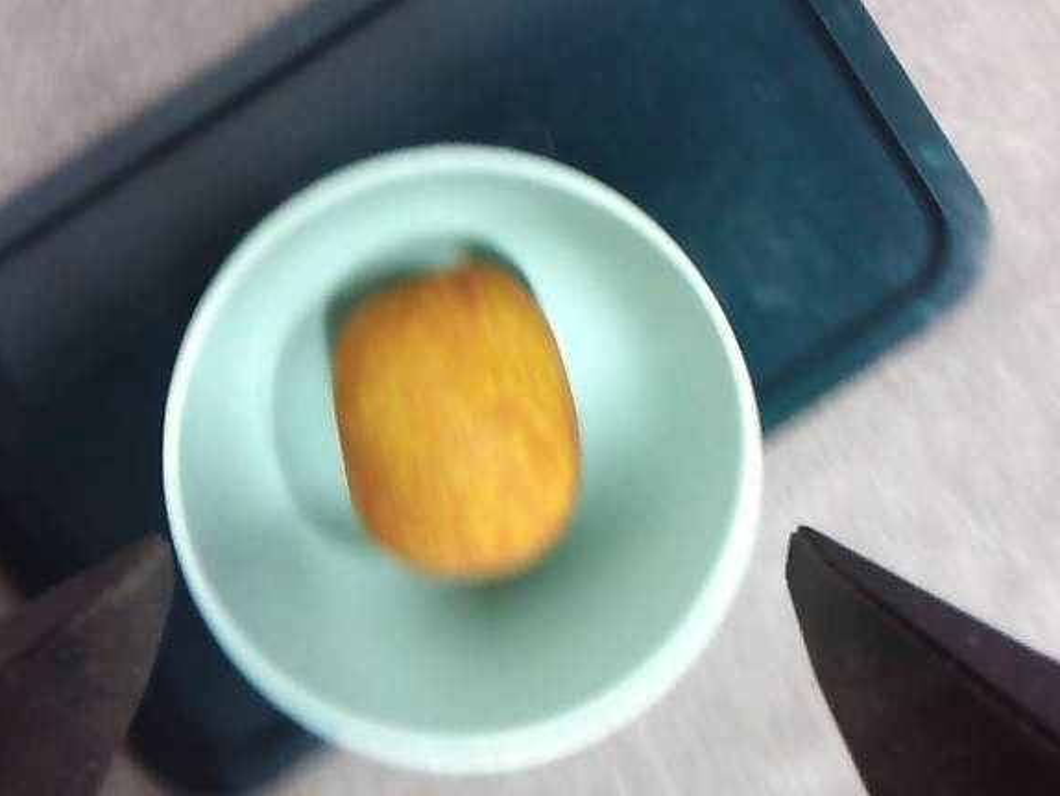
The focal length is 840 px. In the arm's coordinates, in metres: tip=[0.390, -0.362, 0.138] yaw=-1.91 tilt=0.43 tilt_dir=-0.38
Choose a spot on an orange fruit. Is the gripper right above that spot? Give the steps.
Orange fruit: pixel (458, 422)
Going straight down, the gripper lands at: (482, 508)
Offset right in the image ≈ -0.006 m
Offset up in the image ≈ 0.019 m
Image right, in the arm's axes = (cos(yaw), sin(yaw)) = (cos(-1.91), sin(-1.91)) = (-0.333, -0.943)
Image up, in the arm's axes = (-sin(yaw), cos(yaw)) = (0.943, -0.333)
Move = offset right × image right + offset up × image up = -0.006 × (-0.333, -0.943) + 0.019 × (0.943, -0.333) = (0.020, -0.001) m
Goal = tip + move = (0.390, -0.362) + (0.020, -0.001) = (0.410, -0.363) m
Length of the move = √(0.020² + (-0.001)²) = 0.02002 m
Lined up (within 0.02 m)? 0.02002 ≥ 0.02, so no
